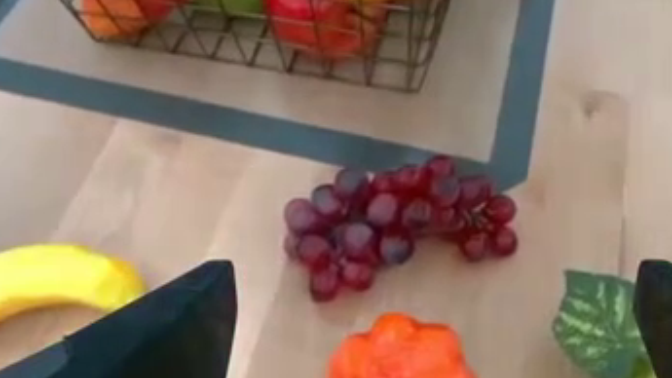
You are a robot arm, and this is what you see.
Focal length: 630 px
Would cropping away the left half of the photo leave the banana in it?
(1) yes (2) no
2
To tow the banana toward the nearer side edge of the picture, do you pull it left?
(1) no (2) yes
2
